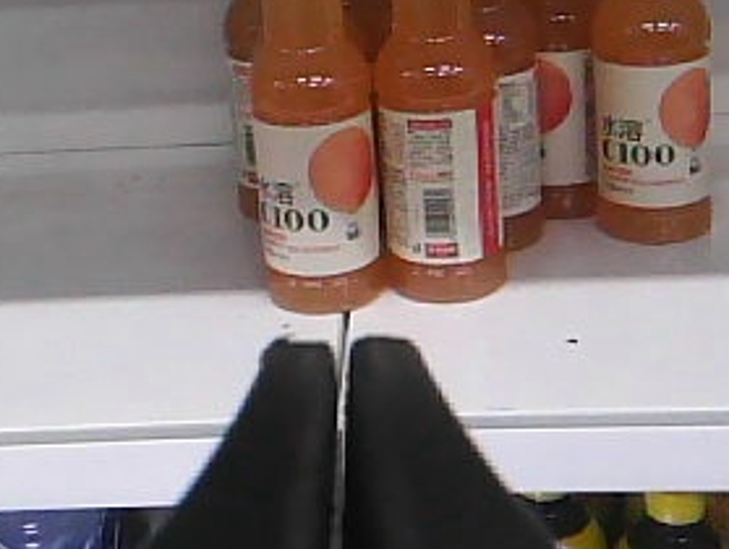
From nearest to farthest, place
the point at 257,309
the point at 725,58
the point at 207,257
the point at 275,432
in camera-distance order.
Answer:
the point at 275,432 → the point at 257,309 → the point at 207,257 → the point at 725,58

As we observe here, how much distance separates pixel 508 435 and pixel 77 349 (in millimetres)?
231

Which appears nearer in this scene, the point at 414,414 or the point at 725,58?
the point at 414,414

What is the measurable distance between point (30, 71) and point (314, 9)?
1.078ft

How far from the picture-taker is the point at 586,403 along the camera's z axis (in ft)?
1.922

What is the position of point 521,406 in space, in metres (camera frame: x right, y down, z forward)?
(0.070, 0.058, 0.588)

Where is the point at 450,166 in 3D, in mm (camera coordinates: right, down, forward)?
(44, -54, 648)

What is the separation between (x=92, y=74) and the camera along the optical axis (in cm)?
88.2

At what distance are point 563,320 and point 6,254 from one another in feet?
1.113

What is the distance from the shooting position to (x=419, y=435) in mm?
99

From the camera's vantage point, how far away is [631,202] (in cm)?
72.6

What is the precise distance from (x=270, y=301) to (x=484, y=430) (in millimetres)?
167

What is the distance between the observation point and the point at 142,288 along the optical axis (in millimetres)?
728

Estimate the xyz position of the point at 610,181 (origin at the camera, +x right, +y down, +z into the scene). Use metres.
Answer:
(0.139, -0.052, 0.732)

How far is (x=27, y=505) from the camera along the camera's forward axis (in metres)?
0.601

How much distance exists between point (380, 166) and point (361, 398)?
22.36 inches

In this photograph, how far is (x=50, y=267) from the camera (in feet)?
2.494

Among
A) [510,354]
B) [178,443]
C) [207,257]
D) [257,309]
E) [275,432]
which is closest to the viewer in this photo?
[275,432]

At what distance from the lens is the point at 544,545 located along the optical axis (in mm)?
86

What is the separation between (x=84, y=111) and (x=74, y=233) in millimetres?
127

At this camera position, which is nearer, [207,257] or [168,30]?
[207,257]

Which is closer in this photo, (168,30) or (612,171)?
(612,171)

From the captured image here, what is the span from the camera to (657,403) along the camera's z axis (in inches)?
22.89
